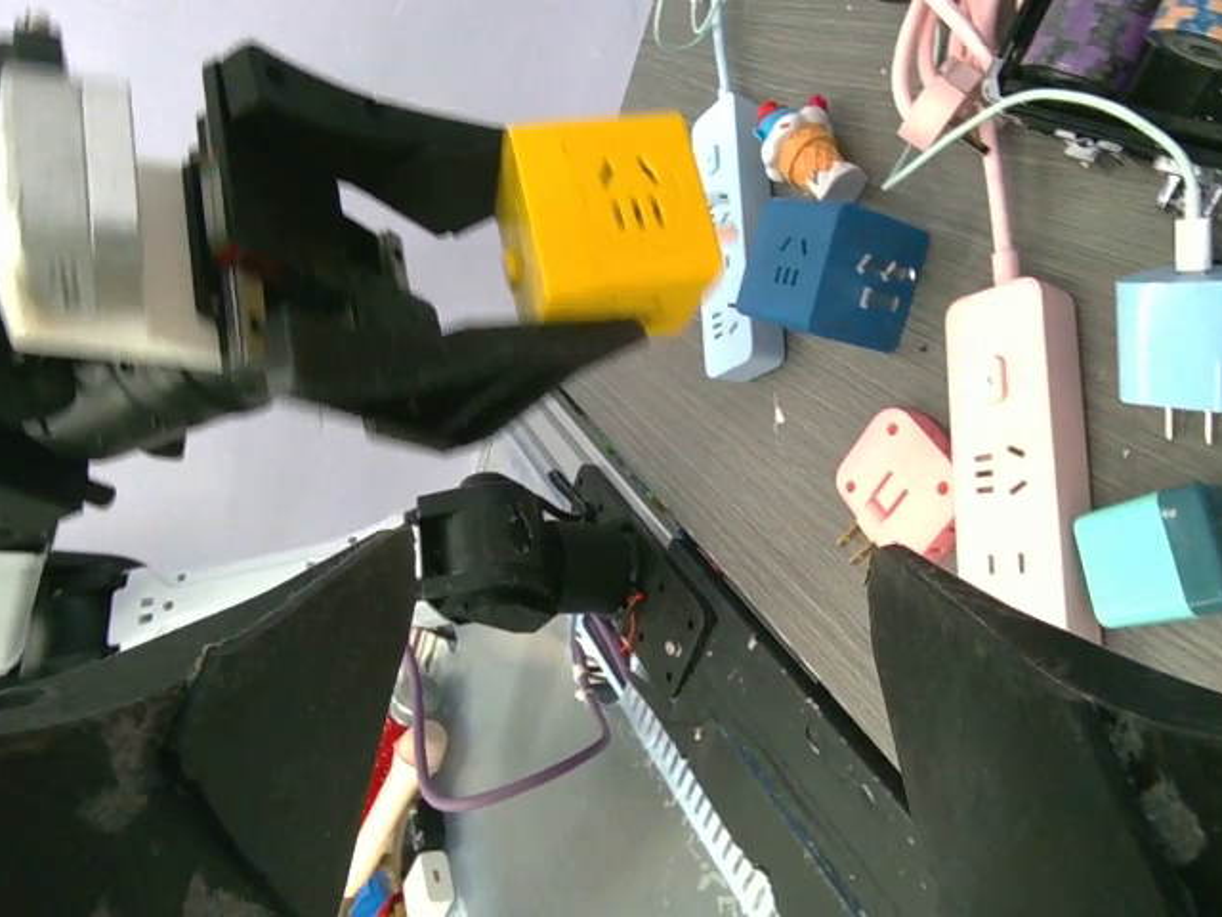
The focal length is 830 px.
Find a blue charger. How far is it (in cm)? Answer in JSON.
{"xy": [1200, 316], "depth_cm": 25.3}
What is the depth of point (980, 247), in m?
0.37
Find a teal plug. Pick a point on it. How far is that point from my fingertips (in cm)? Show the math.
Where the fingertips would meet: pixel (638, 554), depth ~ 14.9 cm
Teal plug: pixel (1171, 558), depth ~ 26.2 cm
Forward = object depth - fingertip depth = 26.2 - 14.9 = 11.3 cm
Right of the fingertips ~ 16.8 cm
Down from the fingertips ~ 1.4 cm
Distance = sqrt(forward**2 + right**2 + down**2) = sqrt(11.3**2 + 16.8**2 + 1.4**2) = 20.3 cm
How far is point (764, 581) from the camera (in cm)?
46.6
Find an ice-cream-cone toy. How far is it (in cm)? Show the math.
Location: (804, 161)
Edges: (766, 173), (834, 137)
Apparent size = sqrt((834 - 766)**2 + (173 - 137)**2) = 77 px
True size ~ 4.0 cm
Distance from the camera = focal length * true size / apparent size = 830 * 4.0 / 77 = 43.1 cm
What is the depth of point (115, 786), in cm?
6.7
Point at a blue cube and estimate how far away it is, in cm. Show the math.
Location: (833, 256)
Edges: (750, 245), (913, 294)
Apparent size = sqrt((913 - 750)**2 + (294 - 245)**2) = 170 px
True size ~ 8.1 cm
Distance from the camera = focal length * true size / apparent size = 830 * 8.1 / 170 = 39.5 cm
